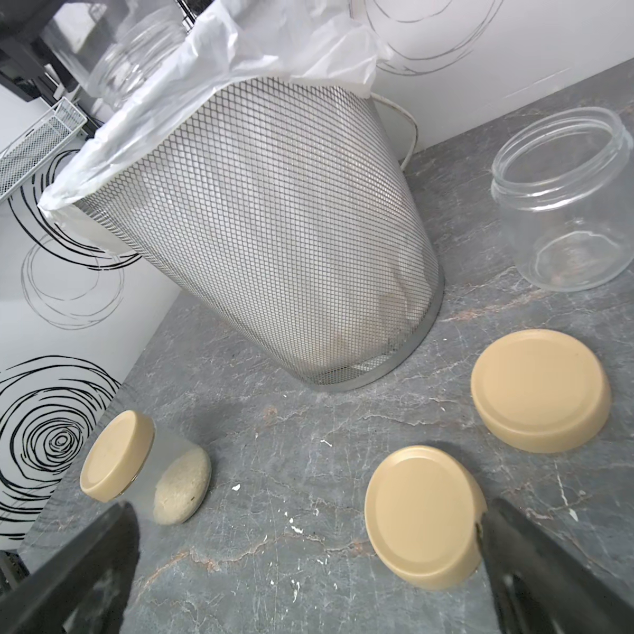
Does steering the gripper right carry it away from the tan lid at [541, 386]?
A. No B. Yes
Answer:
A
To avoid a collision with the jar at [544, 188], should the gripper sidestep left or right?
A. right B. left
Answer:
B
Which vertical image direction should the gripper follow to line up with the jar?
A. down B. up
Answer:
B
